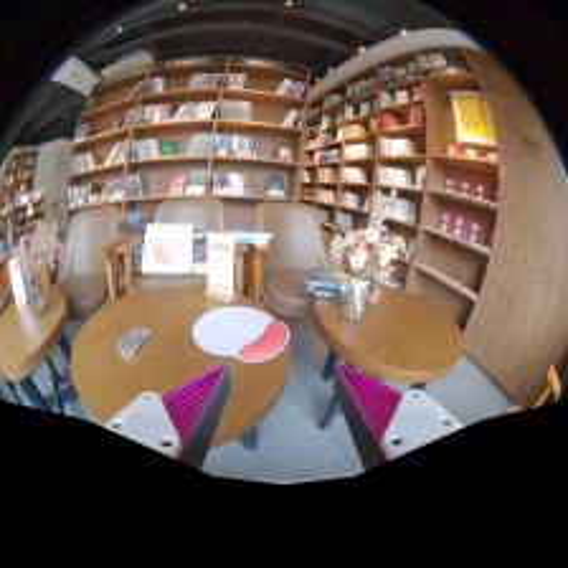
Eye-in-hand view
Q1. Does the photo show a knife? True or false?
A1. False.

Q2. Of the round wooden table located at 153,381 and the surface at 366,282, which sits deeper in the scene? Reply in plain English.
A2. Comparing how far the round wooden table located at 153,381 and the surface at 366,282 are from the camera, the farther is the surface at 366,282.

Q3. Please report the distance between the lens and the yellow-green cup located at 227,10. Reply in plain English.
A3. I'd need a view that shows the yellow-green cup, and this one doesn't.

